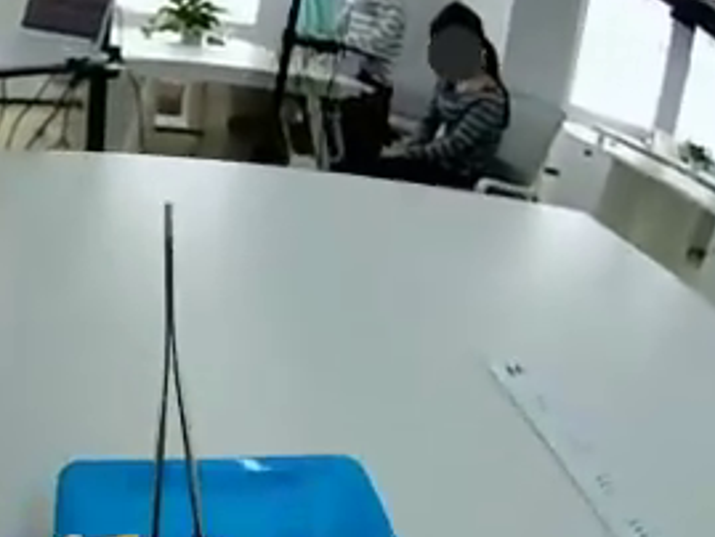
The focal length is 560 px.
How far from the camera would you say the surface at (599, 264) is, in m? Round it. The range from the camera to the surface at (599, 264) is 0.79 m.
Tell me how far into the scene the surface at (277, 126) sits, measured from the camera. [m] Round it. The surface at (277, 126) sits 2.22 m from the camera.
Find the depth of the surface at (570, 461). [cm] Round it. The depth of the surface at (570, 461) is 35 cm.
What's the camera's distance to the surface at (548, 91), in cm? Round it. In camera coordinates, the surface at (548, 91) has a depth of 419 cm.
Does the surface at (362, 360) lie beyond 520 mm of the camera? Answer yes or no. No
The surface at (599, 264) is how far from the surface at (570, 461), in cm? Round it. In the real scene, the surface at (570, 461) and the surface at (599, 264) are separated by 50 cm, point to point.
